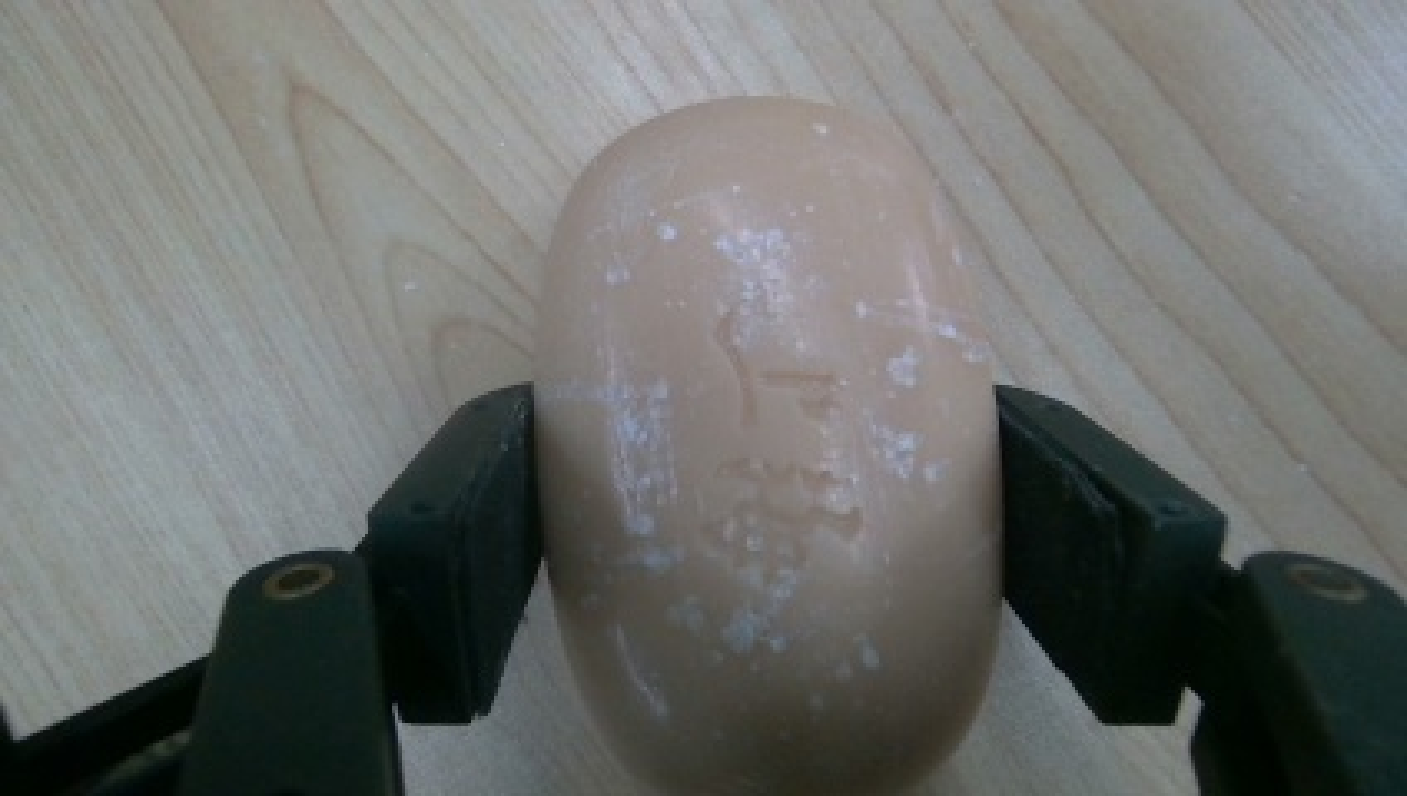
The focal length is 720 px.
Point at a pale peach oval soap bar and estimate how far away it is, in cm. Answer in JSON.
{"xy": [768, 409], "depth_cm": 6.9}
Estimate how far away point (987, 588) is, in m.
0.075
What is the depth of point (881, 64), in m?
0.113
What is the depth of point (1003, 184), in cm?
11.1
